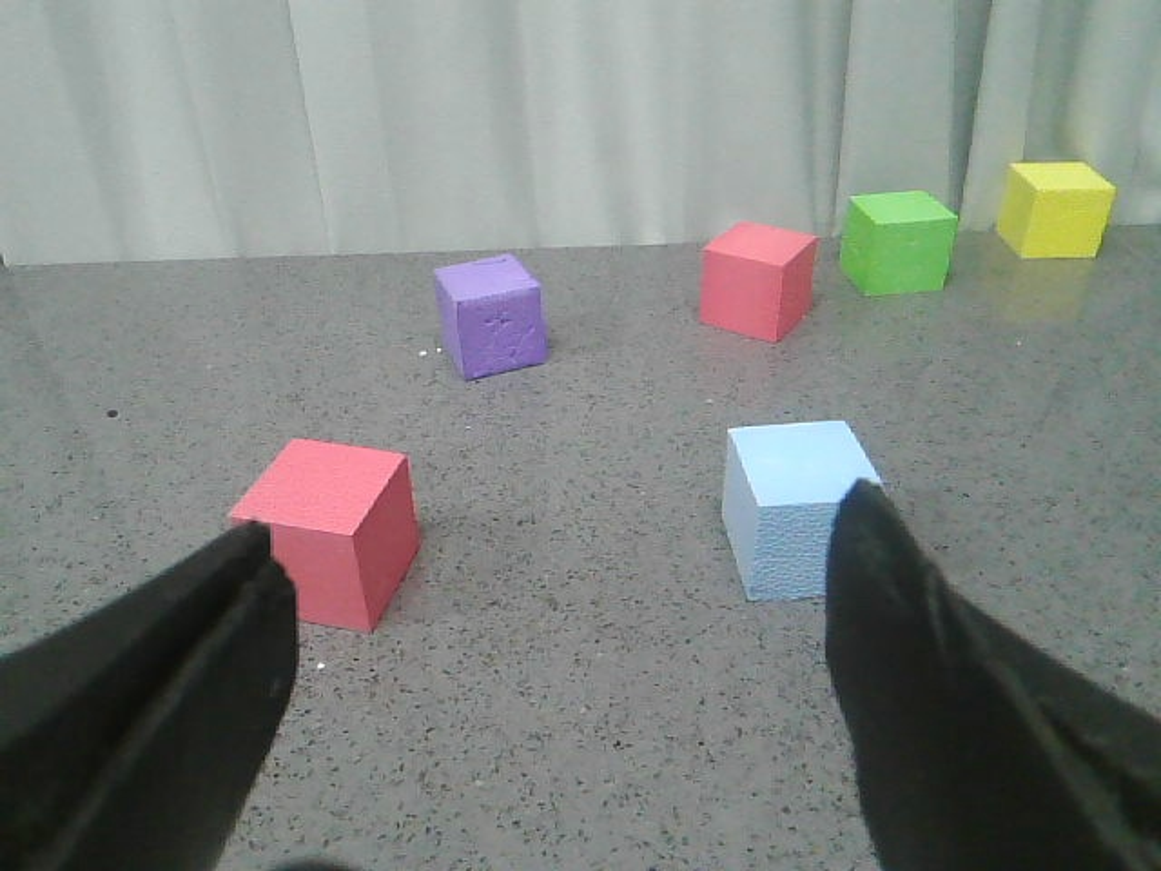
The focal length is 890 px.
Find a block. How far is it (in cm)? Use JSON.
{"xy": [336, 507], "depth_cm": 39.6}
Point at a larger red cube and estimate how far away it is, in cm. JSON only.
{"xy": [755, 267], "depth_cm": 60.7}
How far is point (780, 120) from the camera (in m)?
0.73
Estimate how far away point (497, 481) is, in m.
0.51
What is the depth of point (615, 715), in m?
0.37
